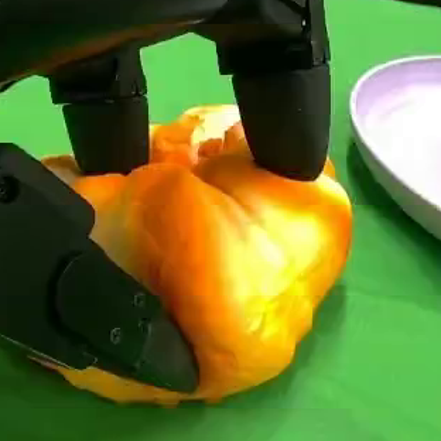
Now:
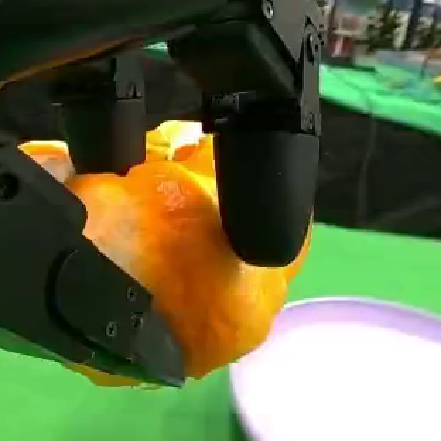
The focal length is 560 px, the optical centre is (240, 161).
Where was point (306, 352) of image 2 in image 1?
[428, 107]
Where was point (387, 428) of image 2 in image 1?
out of view
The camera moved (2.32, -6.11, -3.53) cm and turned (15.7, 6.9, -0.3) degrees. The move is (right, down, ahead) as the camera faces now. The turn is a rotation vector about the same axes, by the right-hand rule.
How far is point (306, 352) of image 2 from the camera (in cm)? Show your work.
In image 1: (428, 107)
Lens distortion: small
Corrected for the turn = (428, 107) rotated by (-15.7, -6.9, 0.3) degrees = (357, 262)
Disparity in y = 262 - 352 = -90 px
Pixels from centre = 262 - 161 = 101 px
Depth = (focal length * move down - pixels from centre * move ahead) / disparity = (560 * (-6.11) - 101 * (-3.53)) / (-90) = (-3421.6 - (-356.53)) / (-90) = -3065.07 / (-90) = 34.1 cm
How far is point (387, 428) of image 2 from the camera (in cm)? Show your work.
In image 1: out of view, so can't triangulate
Estimated depth ≈ 28.7 cm
